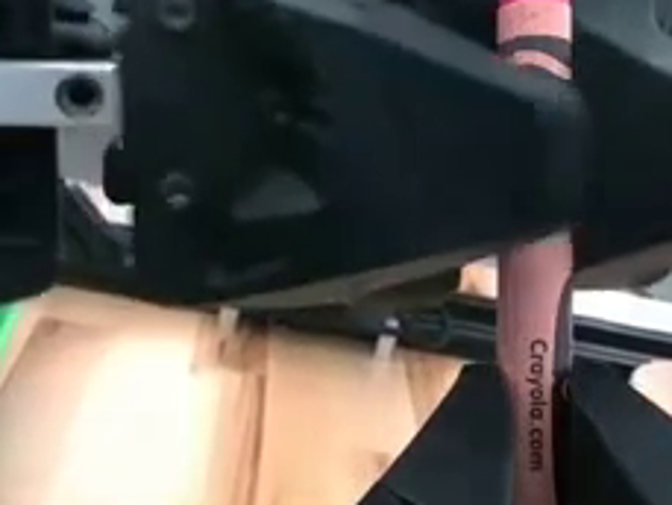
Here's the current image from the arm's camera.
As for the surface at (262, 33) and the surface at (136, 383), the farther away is the surface at (136, 383).
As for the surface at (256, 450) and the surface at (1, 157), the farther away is the surface at (256, 450).
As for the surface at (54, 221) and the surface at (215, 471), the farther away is the surface at (215, 471).
